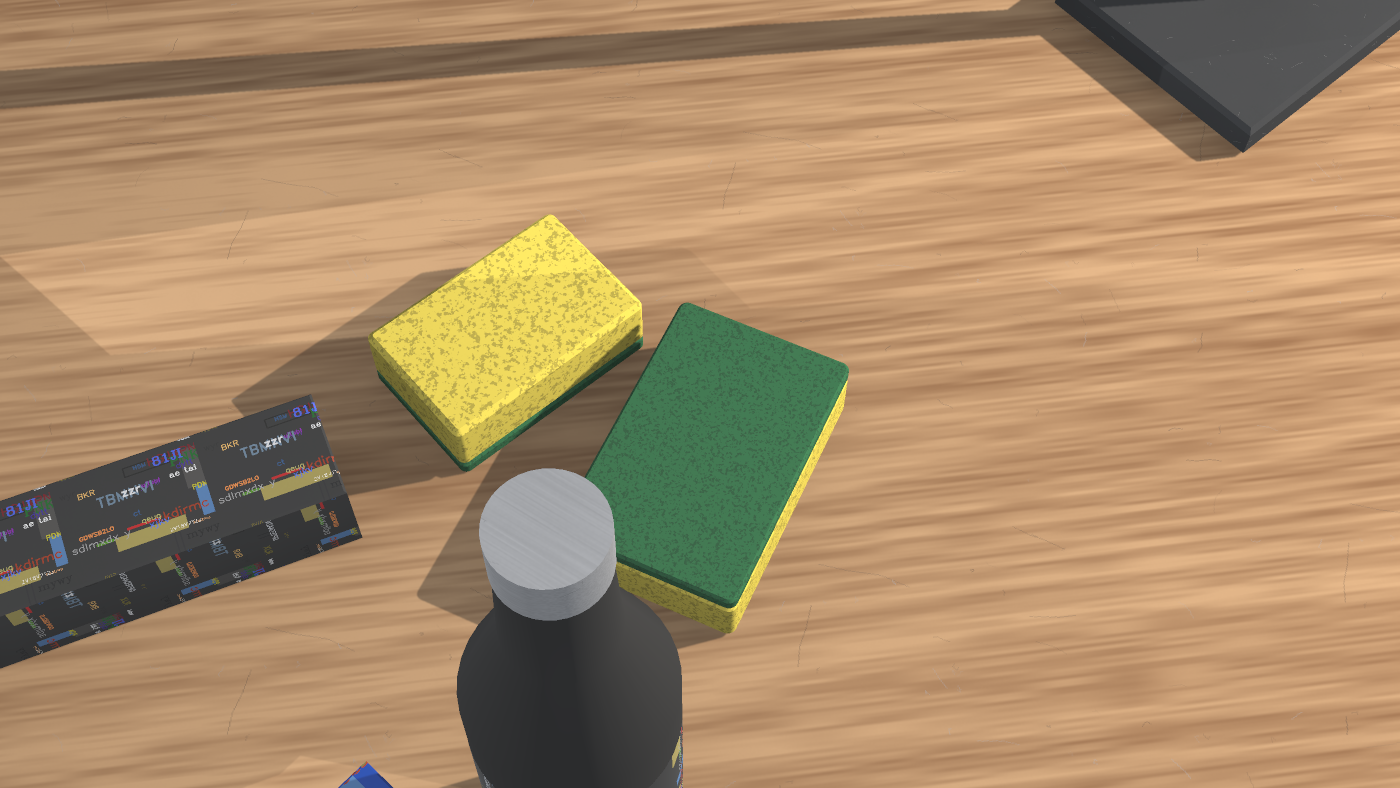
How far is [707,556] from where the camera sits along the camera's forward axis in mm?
630

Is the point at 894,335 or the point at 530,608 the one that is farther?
the point at 894,335

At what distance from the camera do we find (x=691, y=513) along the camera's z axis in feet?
2.09

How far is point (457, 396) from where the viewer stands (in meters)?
0.66

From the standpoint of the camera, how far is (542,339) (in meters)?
0.67

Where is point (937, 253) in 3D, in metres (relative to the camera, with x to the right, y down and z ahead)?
(0.094, -0.055, 0.728)

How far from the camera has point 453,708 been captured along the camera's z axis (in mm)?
632

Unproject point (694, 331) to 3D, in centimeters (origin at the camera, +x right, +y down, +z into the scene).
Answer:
(-0.2, -2.3, 67.5)

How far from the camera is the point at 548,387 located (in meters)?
0.67

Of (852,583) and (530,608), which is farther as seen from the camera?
(852,583)

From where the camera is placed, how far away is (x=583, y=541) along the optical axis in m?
0.41

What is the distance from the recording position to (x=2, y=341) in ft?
2.31

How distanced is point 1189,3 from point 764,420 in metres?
0.28

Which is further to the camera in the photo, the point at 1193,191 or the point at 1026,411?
the point at 1193,191

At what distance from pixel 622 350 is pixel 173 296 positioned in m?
0.18

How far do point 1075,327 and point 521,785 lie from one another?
1.069 feet

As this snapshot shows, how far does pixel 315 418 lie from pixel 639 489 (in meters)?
0.12
